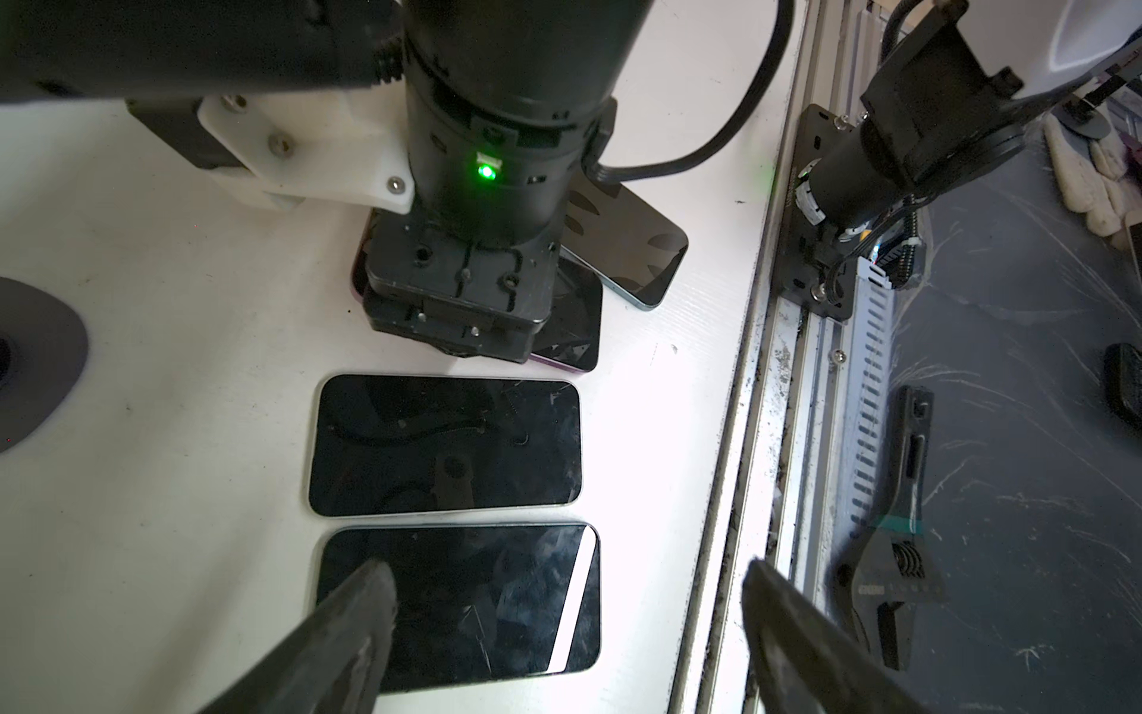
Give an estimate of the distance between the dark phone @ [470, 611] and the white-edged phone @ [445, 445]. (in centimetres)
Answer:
8.1 cm
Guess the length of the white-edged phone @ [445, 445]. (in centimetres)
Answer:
14.5 cm
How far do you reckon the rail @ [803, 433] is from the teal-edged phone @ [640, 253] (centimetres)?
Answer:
17.1 cm
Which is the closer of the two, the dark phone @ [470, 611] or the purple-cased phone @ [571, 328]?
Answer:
The dark phone
